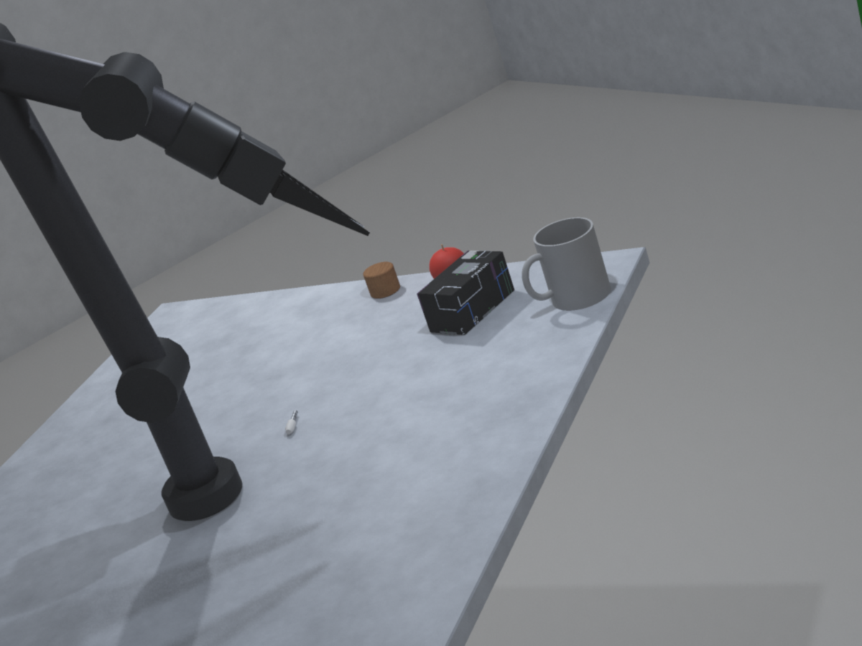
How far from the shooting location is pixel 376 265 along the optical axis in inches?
92.84

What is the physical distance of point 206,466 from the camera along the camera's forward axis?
1900 millimetres

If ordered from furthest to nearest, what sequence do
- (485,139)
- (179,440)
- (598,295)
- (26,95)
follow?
1. (485,139)
2. (598,295)
3. (179,440)
4. (26,95)

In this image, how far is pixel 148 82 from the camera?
166.5cm

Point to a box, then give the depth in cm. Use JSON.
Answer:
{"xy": [465, 292], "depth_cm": 213.1}

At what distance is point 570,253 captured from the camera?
2.060 metres

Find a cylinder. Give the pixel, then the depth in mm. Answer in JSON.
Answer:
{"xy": [381, 280], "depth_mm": 2324}

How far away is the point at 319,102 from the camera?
5.601m

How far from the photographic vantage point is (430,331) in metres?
2.176

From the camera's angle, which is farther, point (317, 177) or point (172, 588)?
point (317, 177)

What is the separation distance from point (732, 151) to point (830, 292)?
3.595ft

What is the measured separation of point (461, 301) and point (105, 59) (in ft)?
10.764

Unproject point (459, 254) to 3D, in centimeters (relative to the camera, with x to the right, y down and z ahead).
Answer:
(4.3, -10.5, 227.9)

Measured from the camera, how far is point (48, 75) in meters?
1.654

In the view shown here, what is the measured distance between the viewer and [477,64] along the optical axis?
600.5 centimetres

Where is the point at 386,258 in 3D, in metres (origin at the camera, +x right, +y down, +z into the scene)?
(-0.143, -0.210, 4.827)

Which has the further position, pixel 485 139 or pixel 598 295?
pixel 485 139

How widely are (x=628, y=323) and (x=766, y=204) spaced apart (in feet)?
2.242

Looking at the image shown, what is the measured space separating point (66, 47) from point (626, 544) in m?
2.859
